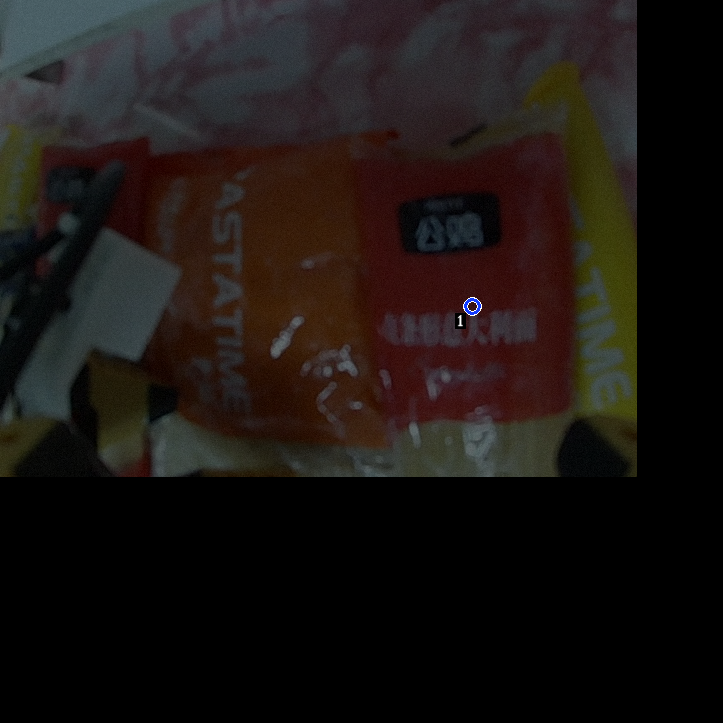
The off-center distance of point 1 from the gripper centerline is 5.4 cm to the right.
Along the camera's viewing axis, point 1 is 19.9 cm out.
